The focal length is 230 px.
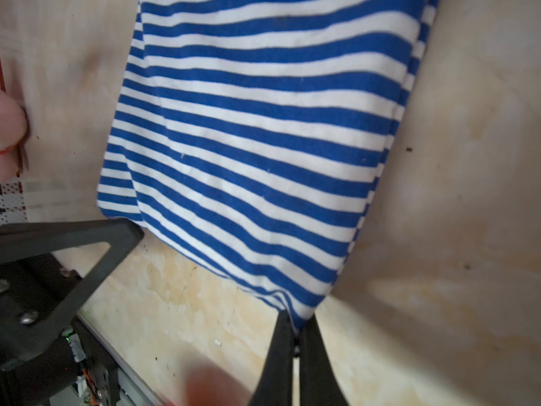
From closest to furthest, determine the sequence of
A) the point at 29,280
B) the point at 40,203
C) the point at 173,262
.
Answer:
the point at 29,280 < the point at 173,262 < the point at 40,203

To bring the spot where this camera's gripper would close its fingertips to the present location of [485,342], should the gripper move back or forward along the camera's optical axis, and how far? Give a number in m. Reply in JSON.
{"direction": "back", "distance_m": 0.022}

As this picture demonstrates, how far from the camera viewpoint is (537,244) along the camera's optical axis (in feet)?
0.20

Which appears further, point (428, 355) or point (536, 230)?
point (428, 355)

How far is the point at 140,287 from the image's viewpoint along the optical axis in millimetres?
236

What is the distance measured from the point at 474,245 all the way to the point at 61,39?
39.7 cm

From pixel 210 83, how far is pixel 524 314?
0.15 m

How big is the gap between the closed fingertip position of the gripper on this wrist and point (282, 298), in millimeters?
16

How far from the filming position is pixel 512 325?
0.223 feet

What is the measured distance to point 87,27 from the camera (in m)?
0.23

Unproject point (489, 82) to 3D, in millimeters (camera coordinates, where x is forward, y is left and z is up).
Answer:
(64, -69, 35)

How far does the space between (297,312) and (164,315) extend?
17.5 cm

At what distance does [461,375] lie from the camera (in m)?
0.08

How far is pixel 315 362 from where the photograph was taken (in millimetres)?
68

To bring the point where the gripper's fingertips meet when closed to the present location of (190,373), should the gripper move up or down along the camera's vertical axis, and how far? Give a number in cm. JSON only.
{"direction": "down", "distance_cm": 8.4}

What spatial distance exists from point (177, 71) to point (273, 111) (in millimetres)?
66

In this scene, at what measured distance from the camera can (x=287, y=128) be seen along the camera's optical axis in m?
0.09

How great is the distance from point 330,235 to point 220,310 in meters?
0.11

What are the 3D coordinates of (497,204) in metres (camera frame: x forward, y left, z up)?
(0.067, -0.074, -0.001)

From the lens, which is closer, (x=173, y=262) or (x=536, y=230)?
(x=536, y=230)

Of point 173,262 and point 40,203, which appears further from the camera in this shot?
point 40,203

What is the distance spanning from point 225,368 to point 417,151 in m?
0.18

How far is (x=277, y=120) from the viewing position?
9.1cm

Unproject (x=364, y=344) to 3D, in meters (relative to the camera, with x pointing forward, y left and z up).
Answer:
(0.101, -0.043, -0.061)

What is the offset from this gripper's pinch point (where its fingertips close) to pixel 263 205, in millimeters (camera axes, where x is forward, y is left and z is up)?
(3, 13, 49)

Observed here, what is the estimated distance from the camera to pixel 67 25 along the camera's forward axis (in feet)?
0.83

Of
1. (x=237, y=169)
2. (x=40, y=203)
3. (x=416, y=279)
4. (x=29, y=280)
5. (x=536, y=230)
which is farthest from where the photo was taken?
(x=40, y=203)
